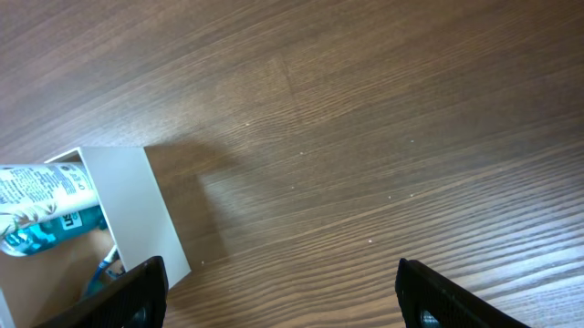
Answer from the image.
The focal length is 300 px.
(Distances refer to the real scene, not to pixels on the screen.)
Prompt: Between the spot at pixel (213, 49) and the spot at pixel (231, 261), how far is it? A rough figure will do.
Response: about 28 centimetres

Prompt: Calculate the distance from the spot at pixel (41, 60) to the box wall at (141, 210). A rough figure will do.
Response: about 29 centimetres

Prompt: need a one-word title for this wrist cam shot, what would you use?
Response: Tabletop

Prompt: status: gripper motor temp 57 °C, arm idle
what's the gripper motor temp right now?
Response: The gripper motor is at 57 °C.

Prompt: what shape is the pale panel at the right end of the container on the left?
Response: It's a flat four-sided panel, roughly rectangular.

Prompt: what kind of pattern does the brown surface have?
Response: It has a streaky wood-grain pattern.

